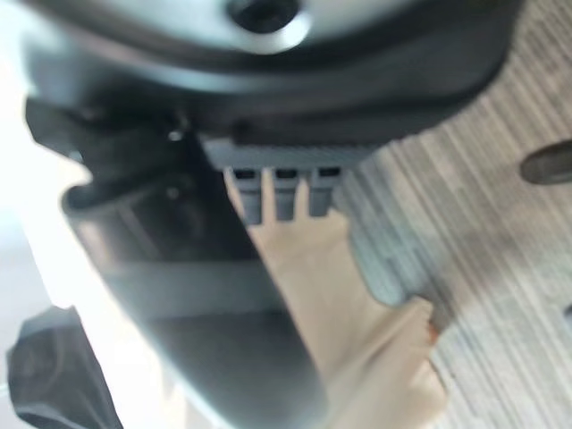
Question: Compare the depth of the spot at column 504, row 365 and the spot at column 235, row 344. Which is farther?
Answer: the spot at column 504, row 365

Question: Any idea how far the spot at column 242, row 407 is from the spot at column 502, row 400? Roughly is fine.
Answer: 0.81 m

Question: Let me know the depth of the spot at column 135, row 222. Roughly is fine.
Answer: 0.05 m

